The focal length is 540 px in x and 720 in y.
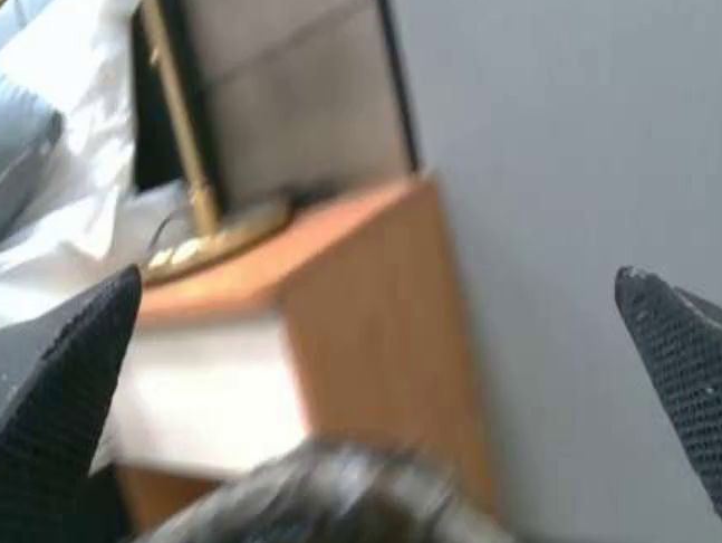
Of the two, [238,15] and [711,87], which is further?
[238,15]

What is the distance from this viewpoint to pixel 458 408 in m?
0.685

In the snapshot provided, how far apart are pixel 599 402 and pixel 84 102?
0.747 meters

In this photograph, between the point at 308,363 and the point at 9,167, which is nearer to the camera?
the point at 308,363

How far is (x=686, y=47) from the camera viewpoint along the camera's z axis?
51.1 centimetres

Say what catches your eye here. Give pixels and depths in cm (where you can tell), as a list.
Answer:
- brass lamp [176,99]
- wooden nightstand [354,318]: 52.3 cm
- trash bin [319,530]
- grey wall [643,60]: 53.2 cm

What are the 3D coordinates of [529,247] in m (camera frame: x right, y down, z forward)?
(0.198, -0.021, 0.653)

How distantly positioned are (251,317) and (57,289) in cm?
36.6

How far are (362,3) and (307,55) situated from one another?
10.2cm

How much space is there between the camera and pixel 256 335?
44.6cm

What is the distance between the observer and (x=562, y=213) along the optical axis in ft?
2.031

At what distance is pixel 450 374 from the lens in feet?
2.212

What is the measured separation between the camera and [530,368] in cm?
70.3

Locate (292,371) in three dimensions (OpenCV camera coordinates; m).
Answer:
(-0.058, 0.063, 0.453)

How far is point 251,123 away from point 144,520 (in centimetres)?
45.2

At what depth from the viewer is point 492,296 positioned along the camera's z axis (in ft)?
2.296

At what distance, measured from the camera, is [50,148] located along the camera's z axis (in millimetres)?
677
